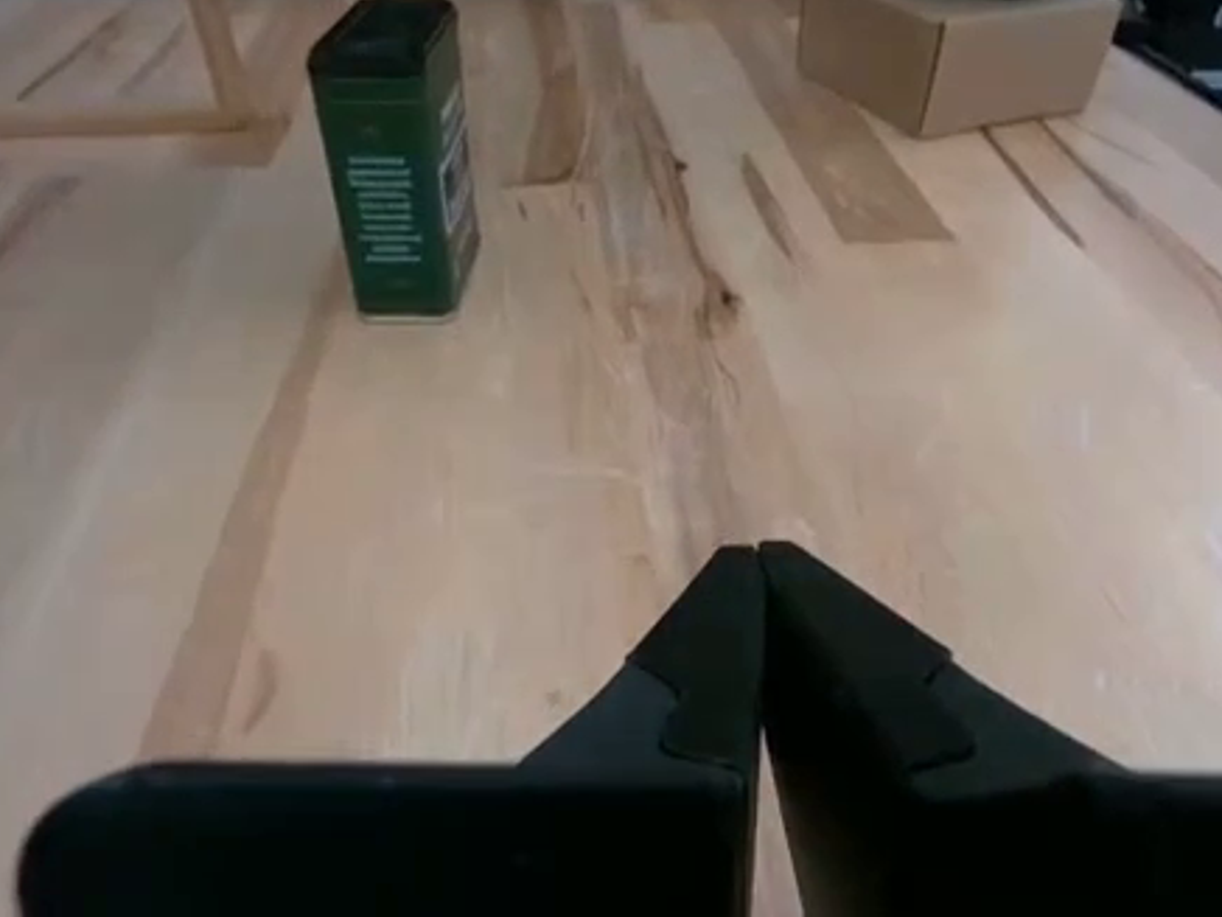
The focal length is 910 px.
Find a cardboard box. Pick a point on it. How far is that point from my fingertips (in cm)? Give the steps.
Where the fingertips would meet: pixel (737, 582), depth ~ 11.0 cm
Cardboard box: pixel (959, 63), depth ~ 38.5 cm
Ahead = object depth - fingertip depth = 38.5 - 11.0 = 27.5 cm
Right of the fingertips ~ 12.1 cm
Down from the fingertips ~ -17.3 cm
Straight-line distance = sqrt(ahead**2 + right**2 + down**2) = sqrt(27.5**2 + 12.1**2 + (-17.3)**2) = 34.7 cm
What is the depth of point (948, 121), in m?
0.402
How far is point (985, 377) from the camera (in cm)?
26.9
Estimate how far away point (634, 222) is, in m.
0.343
